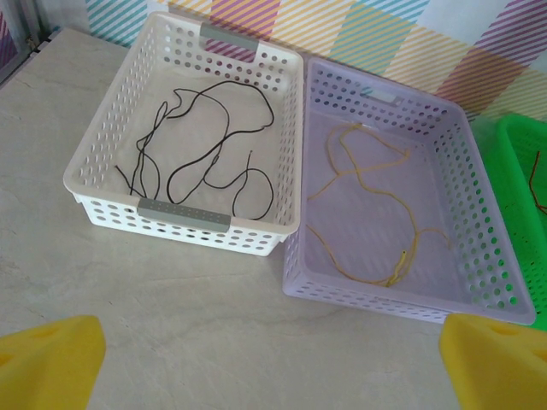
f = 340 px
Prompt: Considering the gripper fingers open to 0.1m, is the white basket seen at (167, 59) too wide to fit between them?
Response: Yes

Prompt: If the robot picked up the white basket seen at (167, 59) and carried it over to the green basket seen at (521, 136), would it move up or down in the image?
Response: Down

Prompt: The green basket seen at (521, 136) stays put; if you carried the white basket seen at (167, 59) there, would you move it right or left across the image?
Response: Right

